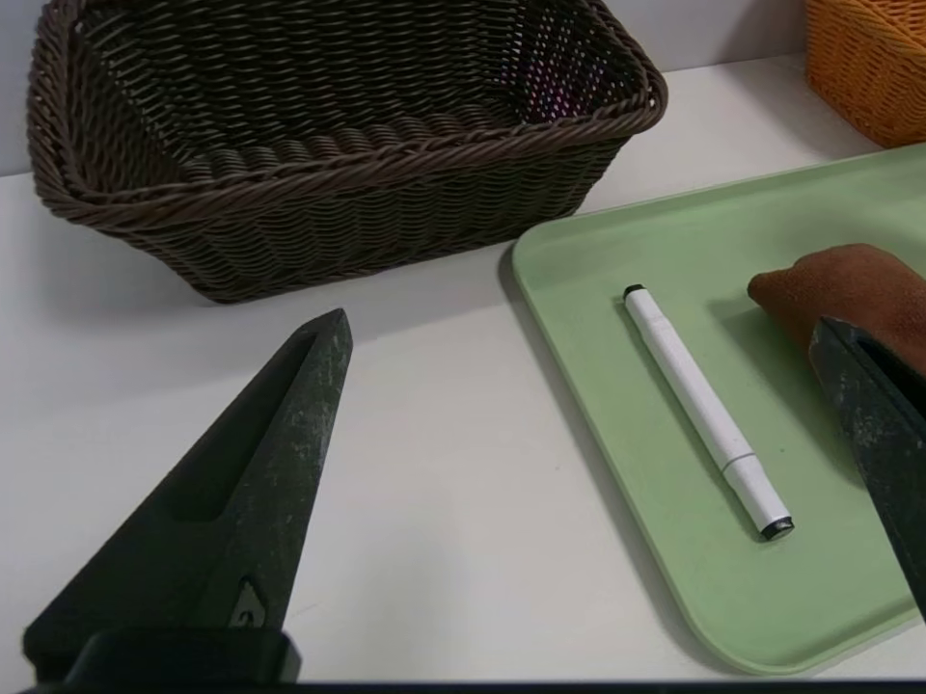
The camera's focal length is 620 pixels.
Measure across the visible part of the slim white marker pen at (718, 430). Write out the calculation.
Actual size ~ 14.9 cm
Edges: (631, 285), (781, 535)
Apparent size = sqrt((781 - 631)**2 + (535 - 285)**2) = 292 px
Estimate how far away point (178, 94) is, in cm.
38.4
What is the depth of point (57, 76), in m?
0.29
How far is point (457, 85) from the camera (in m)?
0.45
